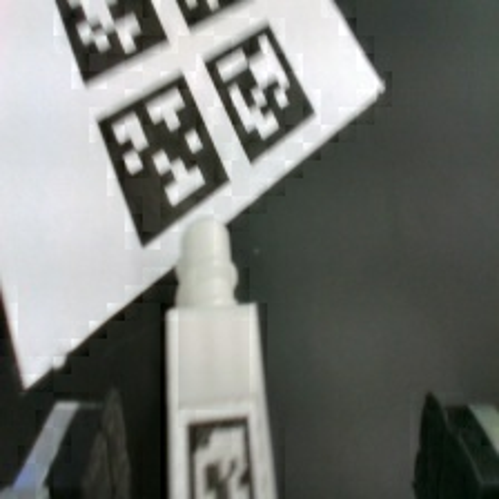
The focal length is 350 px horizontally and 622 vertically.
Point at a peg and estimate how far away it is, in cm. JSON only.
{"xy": [206, 263], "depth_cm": 13.0}
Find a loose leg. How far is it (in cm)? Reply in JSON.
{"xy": [217, 379], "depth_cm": 11.2}
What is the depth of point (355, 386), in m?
0.153
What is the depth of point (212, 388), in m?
0.111
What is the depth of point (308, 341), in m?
0.156
